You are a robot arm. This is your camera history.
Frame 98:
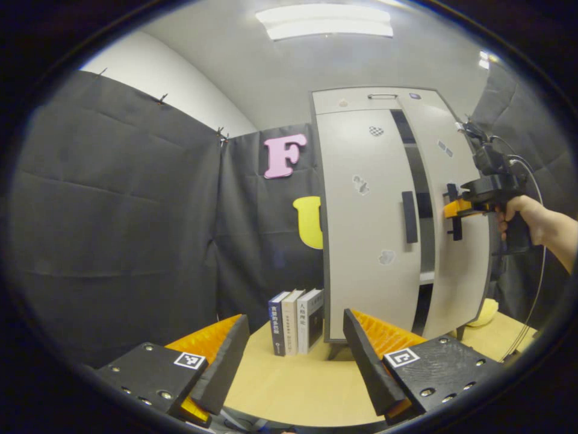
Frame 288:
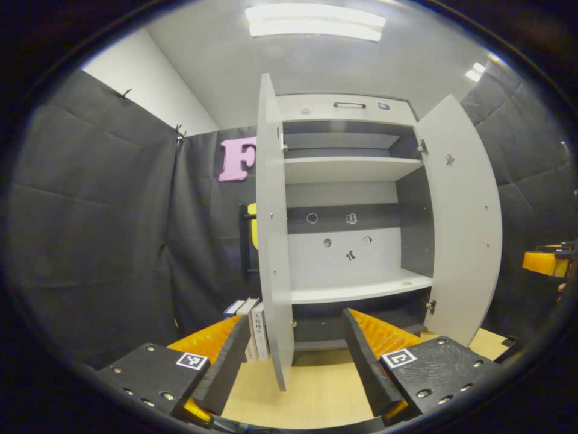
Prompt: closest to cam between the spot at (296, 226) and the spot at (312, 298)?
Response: the spot at (312, 298)

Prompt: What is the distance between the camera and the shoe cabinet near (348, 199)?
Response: 0.30 meters

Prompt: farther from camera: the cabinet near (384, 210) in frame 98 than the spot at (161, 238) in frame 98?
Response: no

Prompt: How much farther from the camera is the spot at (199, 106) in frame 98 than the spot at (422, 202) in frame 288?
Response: 1.54 meters

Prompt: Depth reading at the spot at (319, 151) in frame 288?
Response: 0.32 meters

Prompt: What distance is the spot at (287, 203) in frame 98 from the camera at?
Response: 1.26 meters

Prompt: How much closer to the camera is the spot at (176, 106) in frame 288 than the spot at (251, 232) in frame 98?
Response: 0.67 meters

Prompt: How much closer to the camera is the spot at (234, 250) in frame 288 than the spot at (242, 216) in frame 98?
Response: 0.88 meters

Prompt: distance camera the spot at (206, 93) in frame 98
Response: 1.85 meters

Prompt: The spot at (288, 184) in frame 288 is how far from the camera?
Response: 0.31 meters

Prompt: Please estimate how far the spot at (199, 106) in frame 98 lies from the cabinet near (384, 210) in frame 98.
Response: 2.35 meters

